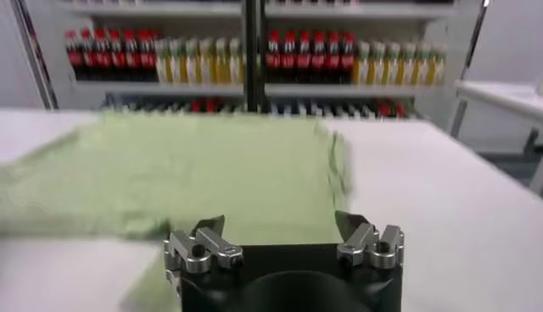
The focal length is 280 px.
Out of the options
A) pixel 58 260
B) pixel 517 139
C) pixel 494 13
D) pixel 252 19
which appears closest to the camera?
pixel 58 260

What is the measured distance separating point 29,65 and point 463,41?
2608 mm

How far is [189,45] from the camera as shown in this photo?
4.146 feet

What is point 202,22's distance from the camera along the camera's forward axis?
4.235 feet

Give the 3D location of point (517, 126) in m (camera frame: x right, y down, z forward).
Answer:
(1.855, -0.249, 2.133)

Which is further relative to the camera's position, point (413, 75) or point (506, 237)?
point (413, 75)

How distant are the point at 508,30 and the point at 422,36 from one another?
1024 mm

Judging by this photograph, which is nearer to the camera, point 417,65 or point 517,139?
point 417,65

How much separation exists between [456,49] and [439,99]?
0.226 metres

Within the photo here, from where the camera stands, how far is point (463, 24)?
1.216 metres

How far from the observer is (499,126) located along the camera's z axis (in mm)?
2136

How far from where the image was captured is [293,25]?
1.249 meters

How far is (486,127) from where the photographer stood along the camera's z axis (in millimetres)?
2138

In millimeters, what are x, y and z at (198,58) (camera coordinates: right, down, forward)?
(-340, -446, 1247)

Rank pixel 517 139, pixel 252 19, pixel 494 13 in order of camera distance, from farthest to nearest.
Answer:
pixel 517 139 → pixel 494 13 → pixel 252 19

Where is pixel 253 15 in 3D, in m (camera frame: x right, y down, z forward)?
(-0.090, -0.604, 1.179)

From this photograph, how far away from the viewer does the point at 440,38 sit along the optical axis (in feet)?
4.257

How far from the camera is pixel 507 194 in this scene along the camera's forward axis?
0.363 m

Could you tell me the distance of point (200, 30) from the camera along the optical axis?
1.299 metres

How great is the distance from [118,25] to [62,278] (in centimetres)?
136.0

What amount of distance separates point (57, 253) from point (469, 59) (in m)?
1.478

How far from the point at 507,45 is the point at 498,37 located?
96 mm

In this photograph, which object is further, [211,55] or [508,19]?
[508,19]
